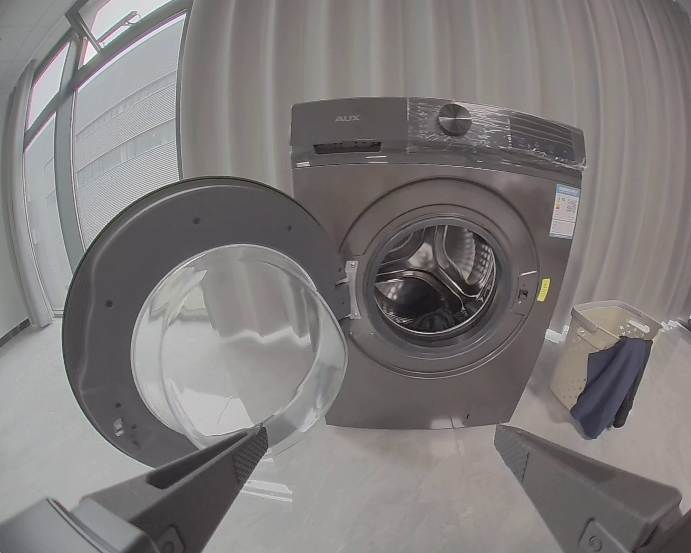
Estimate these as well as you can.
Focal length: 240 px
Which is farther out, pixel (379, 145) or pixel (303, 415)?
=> pixel (379, 145)
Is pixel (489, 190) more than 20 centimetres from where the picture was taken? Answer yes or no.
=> yes
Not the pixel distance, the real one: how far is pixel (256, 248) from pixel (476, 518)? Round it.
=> approximately 74 centimetres
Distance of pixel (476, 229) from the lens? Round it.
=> approximately 42 centimetres
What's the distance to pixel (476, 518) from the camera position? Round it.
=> approximately 34 centimetres
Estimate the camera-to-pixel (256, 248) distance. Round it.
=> approximately 32 centimetres
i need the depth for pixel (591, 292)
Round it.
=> approximately 90 centimetres
